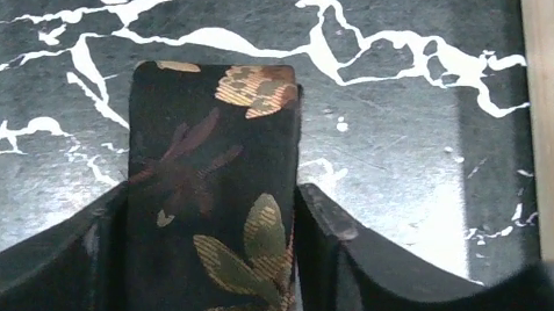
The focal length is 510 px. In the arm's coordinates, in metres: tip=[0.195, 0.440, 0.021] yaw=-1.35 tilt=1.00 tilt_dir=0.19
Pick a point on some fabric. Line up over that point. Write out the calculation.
Fabric: pixel (213, 111)
Where the gripper would land: (213, 193)
Error right in the image ≈ 0.000 m
Error up in the image ≈ 0.017 m
Image right, in the arm's axes = (cos(yaw), sin(yaw)) = (cos(-1.35), sin(-1.35)) = (0.219, -0.976)
Image up, in the arm's axes = (-sin(yaw), cos(yaw)) = (0.976, 0.219)
Move = error right · image right + error up · image up = 0.000 · (0.219, -0.976) + 0.017 · (0.976, 0.219) = (0.017, 0.004) m
Goal = tip + move = (0.195, 0.440) + (0.017, 0.004) = (0.212, 0.444) m
Distance to move = √(0.017² + 0.004²) = 0.017 m
Lined up before moving (within 0.02 m)? 0.017 < 0.02, so yes
